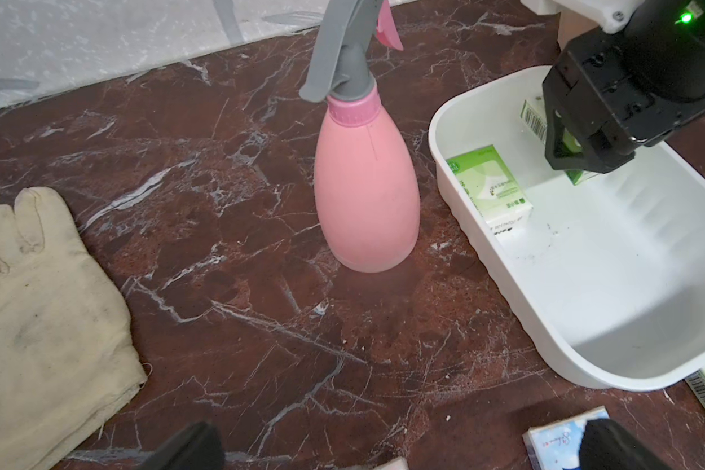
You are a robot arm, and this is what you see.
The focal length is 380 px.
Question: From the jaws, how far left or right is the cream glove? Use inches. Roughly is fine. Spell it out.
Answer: Twelve inches to the left

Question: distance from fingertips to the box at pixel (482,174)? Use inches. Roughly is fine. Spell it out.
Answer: Ten inches

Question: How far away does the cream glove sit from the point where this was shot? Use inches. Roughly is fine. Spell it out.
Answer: Twelve inches

